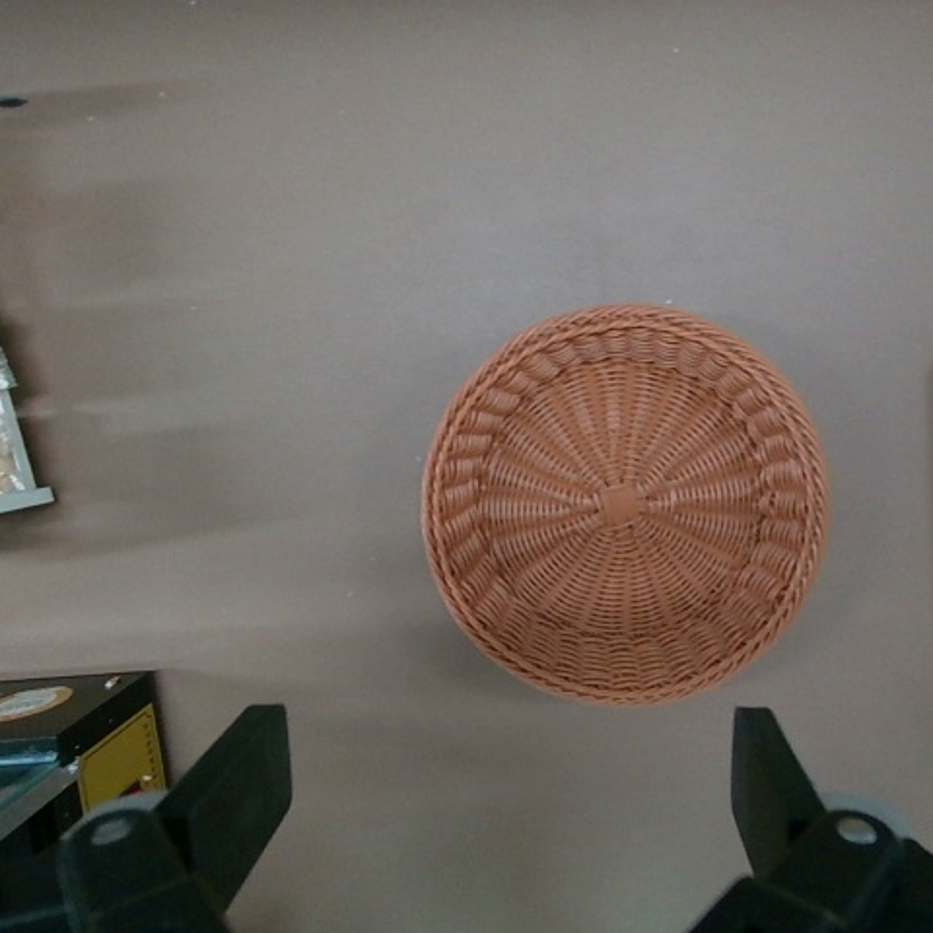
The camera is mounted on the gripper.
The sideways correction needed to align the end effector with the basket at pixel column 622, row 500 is two inches to the right.
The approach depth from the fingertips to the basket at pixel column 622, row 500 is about seventeen inches.
